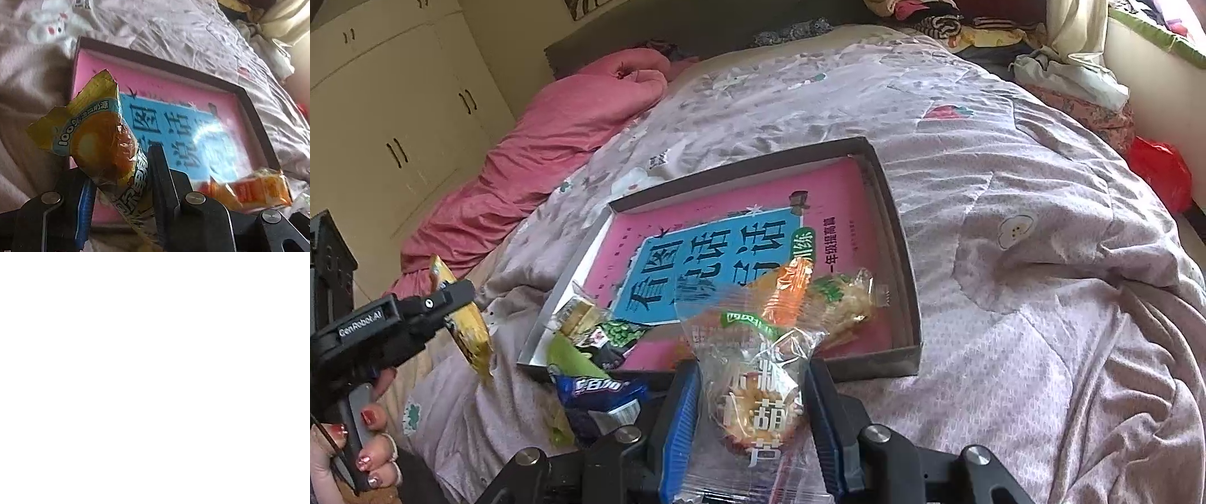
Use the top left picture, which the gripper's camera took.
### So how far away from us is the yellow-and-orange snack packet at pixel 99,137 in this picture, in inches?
3.4 in.

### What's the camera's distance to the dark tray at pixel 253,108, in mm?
409 mm.

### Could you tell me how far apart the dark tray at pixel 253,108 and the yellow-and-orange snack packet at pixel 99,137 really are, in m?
0.375 m.

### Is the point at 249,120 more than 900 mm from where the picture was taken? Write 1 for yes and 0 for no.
0

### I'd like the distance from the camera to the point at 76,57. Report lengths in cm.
26.4 cm.

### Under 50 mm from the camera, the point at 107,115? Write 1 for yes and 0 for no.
0

